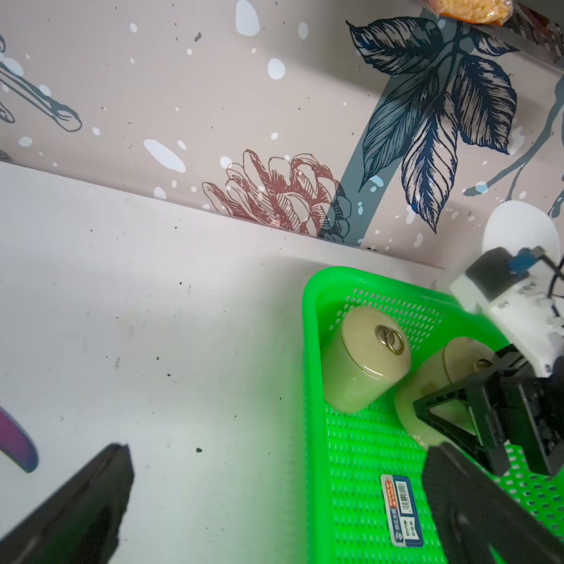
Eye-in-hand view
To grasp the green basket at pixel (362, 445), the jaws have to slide right.
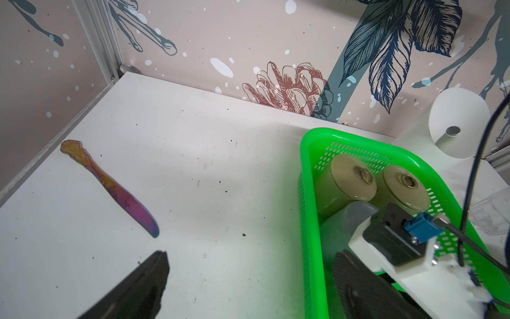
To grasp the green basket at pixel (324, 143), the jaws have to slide right.
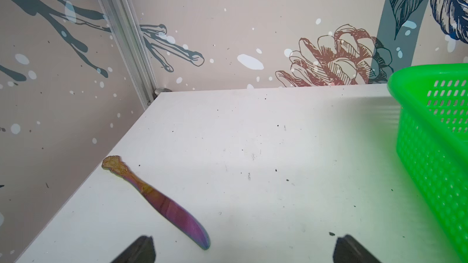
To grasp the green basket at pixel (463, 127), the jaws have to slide right.
